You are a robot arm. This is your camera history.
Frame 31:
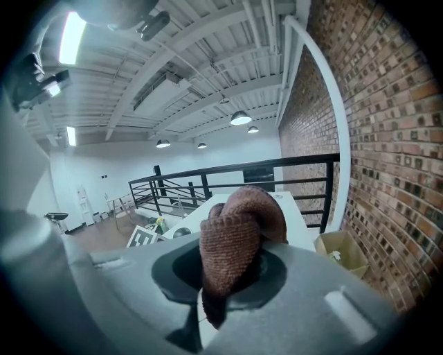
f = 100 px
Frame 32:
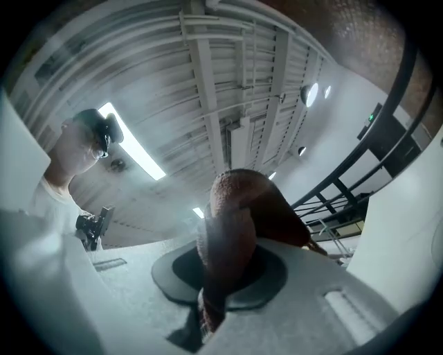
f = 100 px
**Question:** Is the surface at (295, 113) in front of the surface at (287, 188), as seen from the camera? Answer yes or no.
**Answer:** Yes.

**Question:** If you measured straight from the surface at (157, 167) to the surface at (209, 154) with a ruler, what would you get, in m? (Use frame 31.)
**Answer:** 3.78 meters.

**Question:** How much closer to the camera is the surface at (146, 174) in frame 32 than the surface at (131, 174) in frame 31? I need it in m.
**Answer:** 1.55 meters.

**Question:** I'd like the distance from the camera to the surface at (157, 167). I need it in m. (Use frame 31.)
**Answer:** 3.46 meters.

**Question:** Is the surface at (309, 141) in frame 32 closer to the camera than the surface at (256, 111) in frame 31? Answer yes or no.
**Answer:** No.

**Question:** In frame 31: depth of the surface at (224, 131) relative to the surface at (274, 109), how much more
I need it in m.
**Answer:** 2.46 meters.

